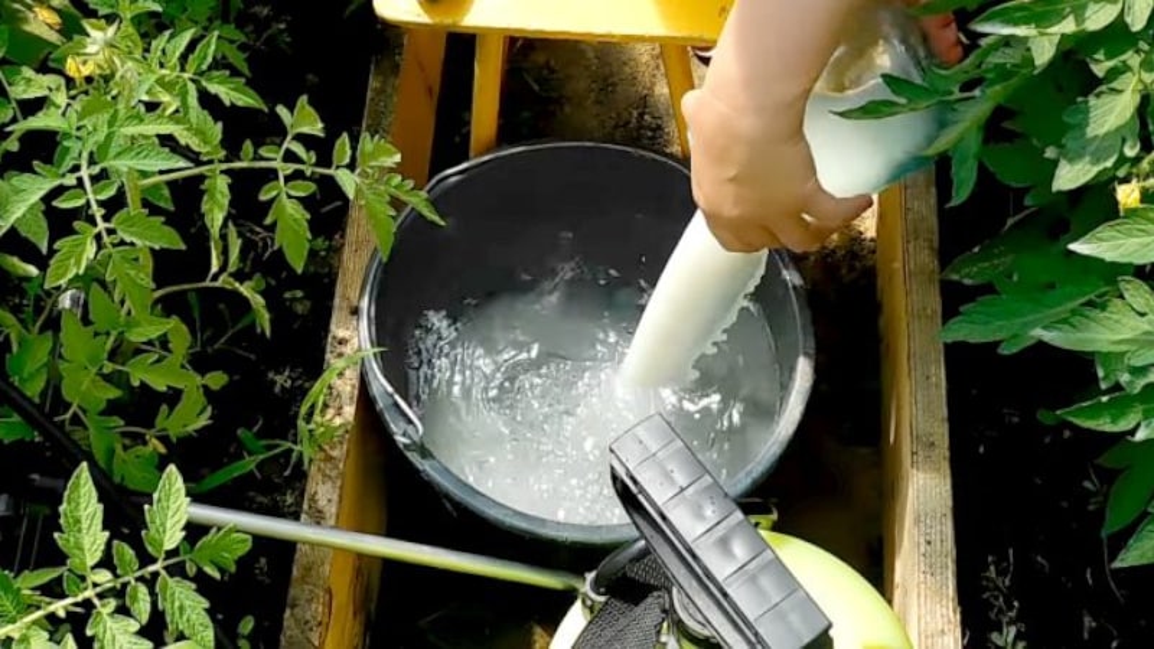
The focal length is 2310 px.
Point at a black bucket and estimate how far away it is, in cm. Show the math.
Pixel: (528, 238)
Edges: (368, 273), (801, 299)
Size in pixels = √((801 - 368)² + (299 - 273)²) = 434 px
True size ≈ 30.6 cm
Distance from the camera = focal length × true size / size in pixels = 2310 × 30.6 / 434 = 162.9 cm
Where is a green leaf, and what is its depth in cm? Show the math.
Pixel: (1013, 313)
Edges: (941, 333), (1098, 290)
Size in pixels = √((1098 - 941)² + (333 - 290)²) = 163 px
True size ≈ 8.9 cm
Distance from the camera = focal length × true size / size in pixels = 2310 × 8.9 / 163 = 126.1 cm
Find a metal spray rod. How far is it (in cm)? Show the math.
Pixel: (385, 548)
Edges: (189, 511), (582, 583)
Size in pixels = √((582 - 189)² + (583 - 511)²) = 400 px
True size ≈ 23.5 cm
Distance from the camera = focal length × true size / size in pixels = 2310 × 23.5 / 400 = 135.7 cm
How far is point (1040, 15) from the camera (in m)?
1.138
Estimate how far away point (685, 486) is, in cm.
112.8
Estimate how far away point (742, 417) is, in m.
1.632
